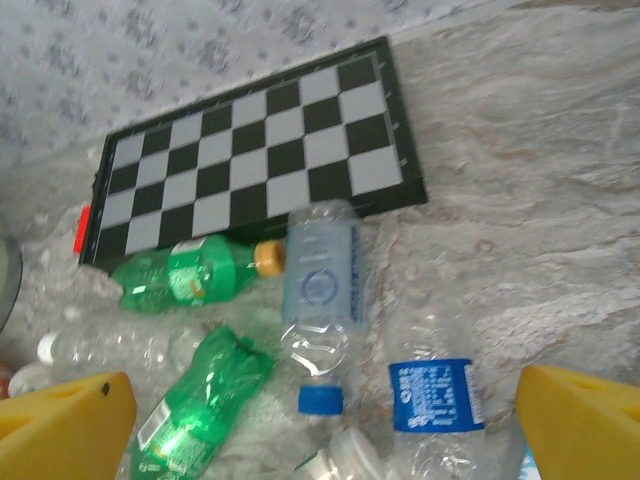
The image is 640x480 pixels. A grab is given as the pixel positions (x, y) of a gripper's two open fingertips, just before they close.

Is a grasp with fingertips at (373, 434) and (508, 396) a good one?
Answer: Yes

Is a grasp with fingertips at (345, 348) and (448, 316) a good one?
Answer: No

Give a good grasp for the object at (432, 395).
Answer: [[377, 360], [489, 354]]

